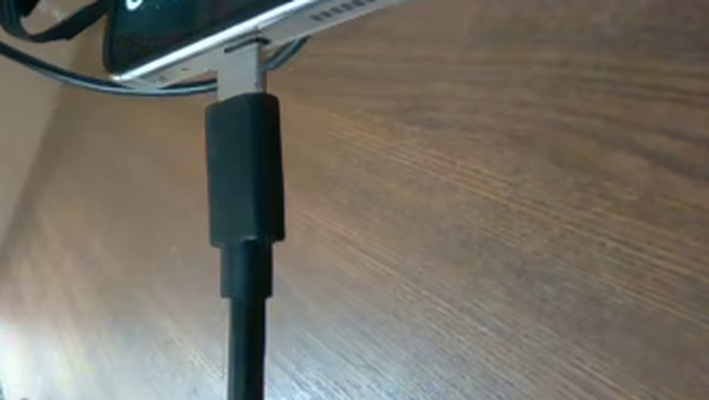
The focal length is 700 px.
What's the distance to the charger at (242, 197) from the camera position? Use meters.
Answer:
Somewhere near 0.091m.
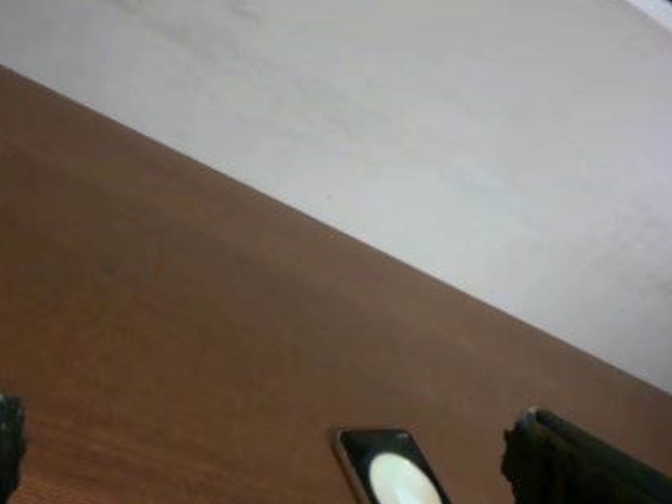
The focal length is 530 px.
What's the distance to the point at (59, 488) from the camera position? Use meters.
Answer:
Somewhere near 0.232m.
